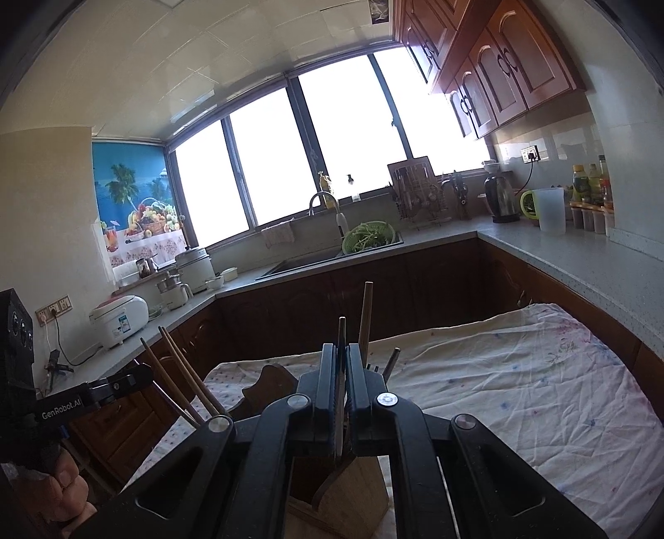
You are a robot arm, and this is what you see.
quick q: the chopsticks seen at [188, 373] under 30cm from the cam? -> yes
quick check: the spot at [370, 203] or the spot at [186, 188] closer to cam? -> the spot at [370, 203]
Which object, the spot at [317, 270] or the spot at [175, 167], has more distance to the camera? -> the spot at [175, 167]
